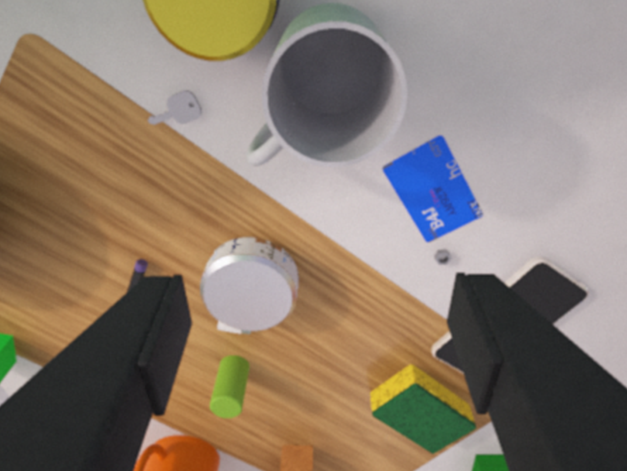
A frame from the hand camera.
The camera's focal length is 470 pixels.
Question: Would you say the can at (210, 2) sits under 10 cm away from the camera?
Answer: No.

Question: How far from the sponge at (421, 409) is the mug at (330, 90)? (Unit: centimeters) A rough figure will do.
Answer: Straight line: 33 cm.

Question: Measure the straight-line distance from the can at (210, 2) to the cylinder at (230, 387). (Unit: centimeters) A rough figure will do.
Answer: ~34 cm

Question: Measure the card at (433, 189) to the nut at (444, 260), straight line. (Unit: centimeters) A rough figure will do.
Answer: 7 cm

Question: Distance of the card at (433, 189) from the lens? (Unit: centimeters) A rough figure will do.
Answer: The camera is 39 cm from the card at (433, 189).

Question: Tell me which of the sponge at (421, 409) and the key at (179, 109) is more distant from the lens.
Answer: Farther: the sponge

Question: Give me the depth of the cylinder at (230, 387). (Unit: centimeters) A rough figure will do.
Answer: 45 cm from the camera.

